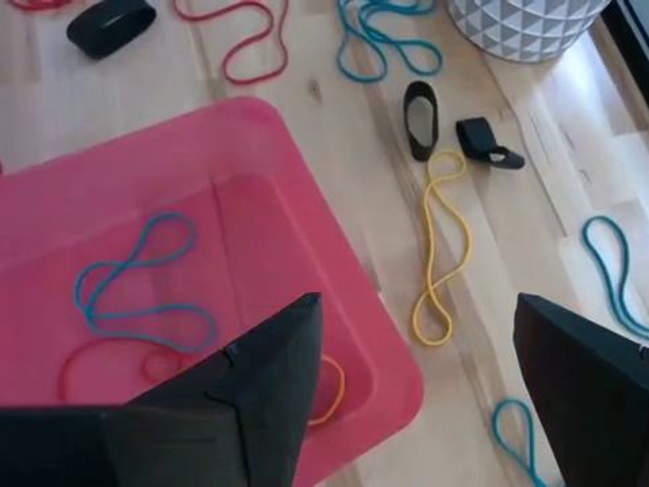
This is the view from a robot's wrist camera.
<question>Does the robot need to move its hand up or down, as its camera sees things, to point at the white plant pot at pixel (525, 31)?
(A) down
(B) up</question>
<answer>(B)</answer>
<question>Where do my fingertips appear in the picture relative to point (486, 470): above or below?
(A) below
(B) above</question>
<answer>(B)</answer>
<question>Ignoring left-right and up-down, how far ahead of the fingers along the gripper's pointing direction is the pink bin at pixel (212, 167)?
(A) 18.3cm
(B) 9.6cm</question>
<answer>(A)</answer>
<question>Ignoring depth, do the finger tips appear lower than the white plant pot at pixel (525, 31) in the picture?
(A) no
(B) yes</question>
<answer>(B)</answer>
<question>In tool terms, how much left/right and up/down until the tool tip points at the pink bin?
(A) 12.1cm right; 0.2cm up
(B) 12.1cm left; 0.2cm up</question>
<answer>(B)</answer>
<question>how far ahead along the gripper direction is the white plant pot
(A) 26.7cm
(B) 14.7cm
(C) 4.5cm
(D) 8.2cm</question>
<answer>(A)</answer>
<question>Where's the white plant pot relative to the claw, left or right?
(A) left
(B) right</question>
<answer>(B)</answer>
